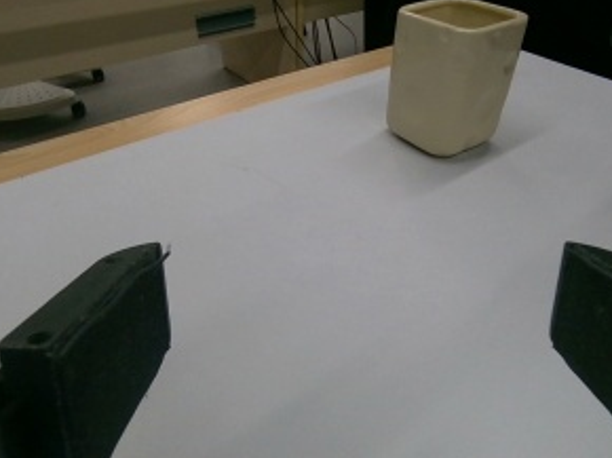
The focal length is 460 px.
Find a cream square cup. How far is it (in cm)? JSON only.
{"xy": [459, 32], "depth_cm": 32.2}
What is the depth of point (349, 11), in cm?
170.3
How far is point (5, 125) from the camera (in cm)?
169.6
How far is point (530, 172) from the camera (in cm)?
37.9
